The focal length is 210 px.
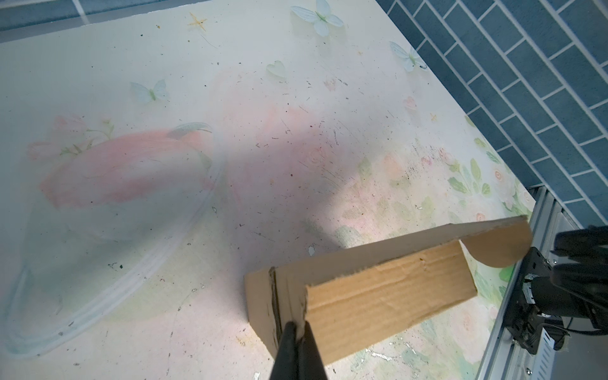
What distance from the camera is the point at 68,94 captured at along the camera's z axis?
9.89 inches

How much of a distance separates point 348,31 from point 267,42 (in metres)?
0.207

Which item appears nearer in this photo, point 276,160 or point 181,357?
point 181,357

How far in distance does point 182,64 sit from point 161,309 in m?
0.308

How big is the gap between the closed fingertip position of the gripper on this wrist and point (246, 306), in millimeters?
175

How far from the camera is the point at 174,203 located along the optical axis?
0.256 m

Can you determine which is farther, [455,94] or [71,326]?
[455,94]

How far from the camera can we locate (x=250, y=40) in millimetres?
366

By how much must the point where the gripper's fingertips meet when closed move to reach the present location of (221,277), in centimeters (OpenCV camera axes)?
(-8.6, 2.5, 15.6)

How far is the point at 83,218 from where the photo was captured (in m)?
0.223

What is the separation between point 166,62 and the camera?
11.93 inches

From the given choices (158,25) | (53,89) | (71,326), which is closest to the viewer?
(71,326)

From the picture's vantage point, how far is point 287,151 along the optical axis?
327mm

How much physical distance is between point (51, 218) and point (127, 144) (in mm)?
100

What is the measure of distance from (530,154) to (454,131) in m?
0.240

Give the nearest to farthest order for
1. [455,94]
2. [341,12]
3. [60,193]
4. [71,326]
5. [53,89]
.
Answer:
1. [71,326]
2. [60,193]
3. [53,89]
4. [341,12]
5. [455,94]

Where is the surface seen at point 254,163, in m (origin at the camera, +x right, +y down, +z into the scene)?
(-0.059, -0.058, 0.304)

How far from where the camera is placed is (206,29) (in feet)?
1.121

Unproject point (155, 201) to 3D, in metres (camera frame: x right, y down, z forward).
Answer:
(-0.164, -0.007, 0.249)

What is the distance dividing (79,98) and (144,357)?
0.285 m

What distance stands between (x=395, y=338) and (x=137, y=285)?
0.332 m

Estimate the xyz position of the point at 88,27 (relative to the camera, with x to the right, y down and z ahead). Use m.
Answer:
(-0.271, -0.222, 0.281)

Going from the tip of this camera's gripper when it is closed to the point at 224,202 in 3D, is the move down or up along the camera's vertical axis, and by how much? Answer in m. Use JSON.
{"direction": "up", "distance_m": 0.057}

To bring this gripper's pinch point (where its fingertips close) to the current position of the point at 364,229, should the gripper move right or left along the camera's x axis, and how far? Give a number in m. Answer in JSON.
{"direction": "right", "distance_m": 0.109}

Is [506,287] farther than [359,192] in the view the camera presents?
Yes

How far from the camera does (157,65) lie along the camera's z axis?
29.8 centimetres

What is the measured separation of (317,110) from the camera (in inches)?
14.60
